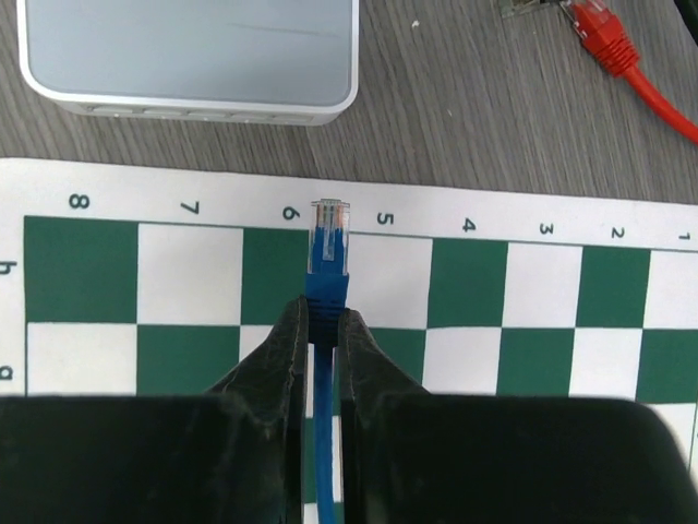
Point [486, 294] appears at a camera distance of 0.20 metres.
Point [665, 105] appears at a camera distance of 0.20 metres.
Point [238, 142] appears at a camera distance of 0.17 metres.
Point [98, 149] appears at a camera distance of 0.16 metres.
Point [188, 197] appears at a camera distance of 0.17 metres.
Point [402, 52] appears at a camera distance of 0.18 metres.
